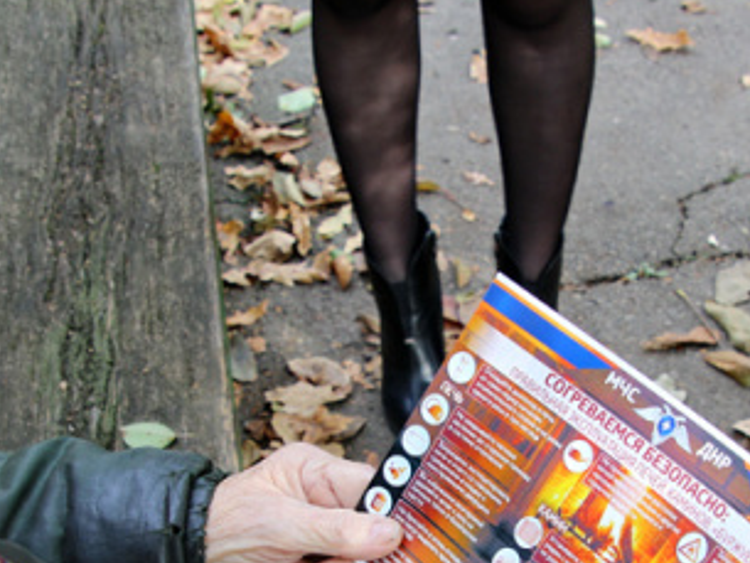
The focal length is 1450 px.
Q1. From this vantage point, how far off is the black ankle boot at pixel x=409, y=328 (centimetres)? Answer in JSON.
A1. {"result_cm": 160.8}

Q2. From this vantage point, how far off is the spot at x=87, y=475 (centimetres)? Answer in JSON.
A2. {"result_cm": 98.8}

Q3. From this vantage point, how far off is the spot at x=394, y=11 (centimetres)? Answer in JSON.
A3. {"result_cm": 143.4}

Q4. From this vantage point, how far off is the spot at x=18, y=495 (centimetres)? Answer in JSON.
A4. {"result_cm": 98.5}

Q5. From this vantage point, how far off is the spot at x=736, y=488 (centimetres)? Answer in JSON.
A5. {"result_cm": 82.9}

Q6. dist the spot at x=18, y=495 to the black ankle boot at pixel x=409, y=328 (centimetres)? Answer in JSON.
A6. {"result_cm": 69.6}

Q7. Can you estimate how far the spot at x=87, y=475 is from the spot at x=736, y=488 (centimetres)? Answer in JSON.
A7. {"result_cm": 43.9}

